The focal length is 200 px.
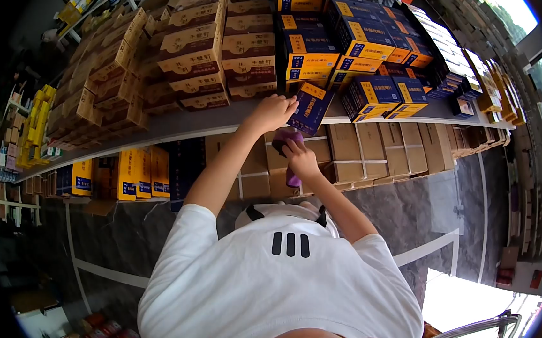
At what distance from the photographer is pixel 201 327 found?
154 millimetres

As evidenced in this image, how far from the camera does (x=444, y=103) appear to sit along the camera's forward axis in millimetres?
597

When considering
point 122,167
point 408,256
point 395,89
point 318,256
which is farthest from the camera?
point 408,256

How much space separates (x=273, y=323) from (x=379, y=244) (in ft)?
0.992

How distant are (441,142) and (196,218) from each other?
4.224 ft

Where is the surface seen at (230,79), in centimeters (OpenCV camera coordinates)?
(-11.1, -24.5, 48.7)

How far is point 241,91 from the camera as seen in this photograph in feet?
1.672

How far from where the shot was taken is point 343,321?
0.156 m

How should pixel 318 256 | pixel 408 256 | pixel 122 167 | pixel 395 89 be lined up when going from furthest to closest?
pixel 408 256, pixel 122 167, pixel 395 89, pixel 318 256

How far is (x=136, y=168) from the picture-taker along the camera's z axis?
103.3 cm

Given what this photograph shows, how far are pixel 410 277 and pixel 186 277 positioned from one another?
231.1 centimetres

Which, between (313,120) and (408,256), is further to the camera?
(408,256)

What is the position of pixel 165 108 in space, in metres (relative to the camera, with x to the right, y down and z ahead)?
(-0.330, -0.188, 0.525)

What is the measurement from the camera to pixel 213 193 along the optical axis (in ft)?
1.291

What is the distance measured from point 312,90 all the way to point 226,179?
33.1cm

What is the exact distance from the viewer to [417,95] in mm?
444

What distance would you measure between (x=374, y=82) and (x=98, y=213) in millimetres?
1581

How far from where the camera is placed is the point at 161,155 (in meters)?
1.380

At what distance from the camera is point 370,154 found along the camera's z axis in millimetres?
815

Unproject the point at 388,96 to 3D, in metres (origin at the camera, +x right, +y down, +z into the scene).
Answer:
(0.319, -0.200, 0.439)

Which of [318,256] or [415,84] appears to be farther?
[415,84]

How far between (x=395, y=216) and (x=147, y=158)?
211.0 cm

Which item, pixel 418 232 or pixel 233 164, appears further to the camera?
pixel 418 232
